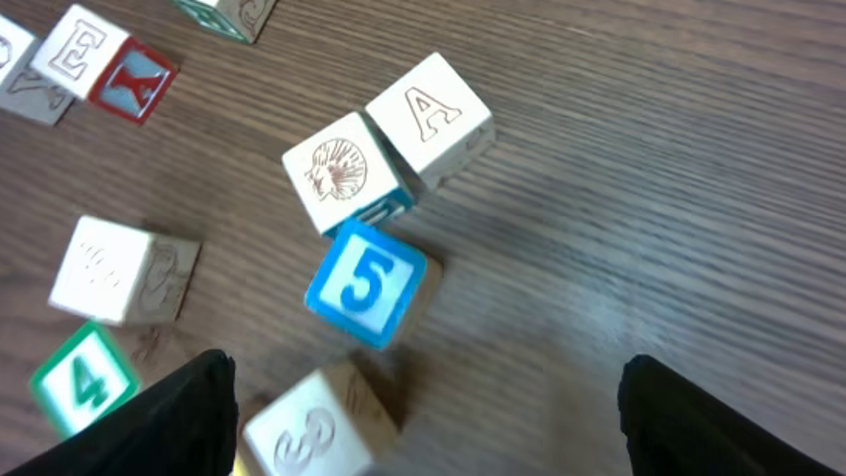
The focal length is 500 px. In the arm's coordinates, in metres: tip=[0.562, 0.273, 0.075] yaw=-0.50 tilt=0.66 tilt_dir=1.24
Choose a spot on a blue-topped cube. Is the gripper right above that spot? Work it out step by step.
Blue-topped cube: pixel (373, 285)
Going straight down, the gripper lands at: (469, 347)
Error right in the picture ≈ -0.026 m
Error up in the picture ≈ 0.020 m
Picture right, in the arm's axes = (cos(yaw), sin(yaw)) = (cos(-0.50), sin(-0.50)) = (0.878, -0.479)
Picture up, in the arm's axes = (-sin(yaw), cos(yaw)) = (0.479, 0.878)
Move = error right · picture right + error up · picture up = -0.026 · (0.878, -0.479) + 0.020 · (0.479, 0.878) = (-0.013, 0.030) m
Goal = tip + move = (0.562, 0.273) + (-0.013, 0.030) = (0.549, 0.303) m
Distance to move = √((-0.013)² + 0.030²) = 0.033 m
Lined up (within 0.02 m)? 0.033 ≥ 0.02, so no
